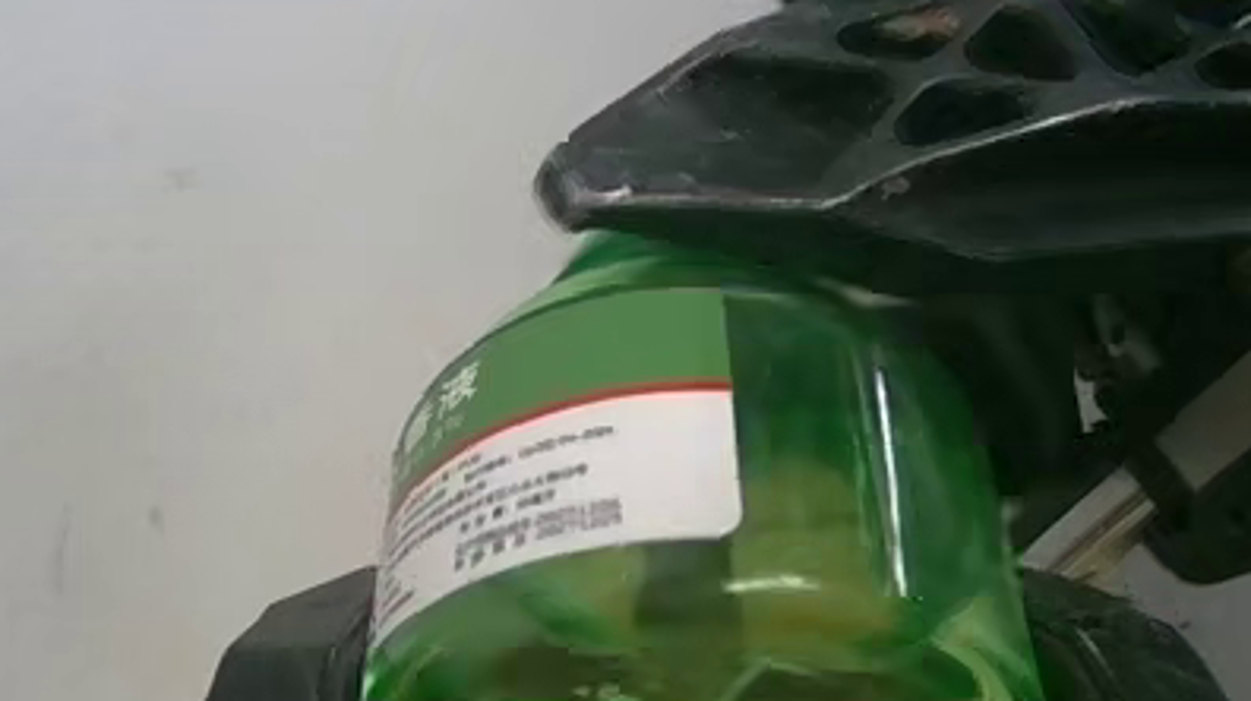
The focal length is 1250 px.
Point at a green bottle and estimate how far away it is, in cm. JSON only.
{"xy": [699, 667], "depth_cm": 6.7}
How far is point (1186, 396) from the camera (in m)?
0.117
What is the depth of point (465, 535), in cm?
7.0
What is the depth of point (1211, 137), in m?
0.086
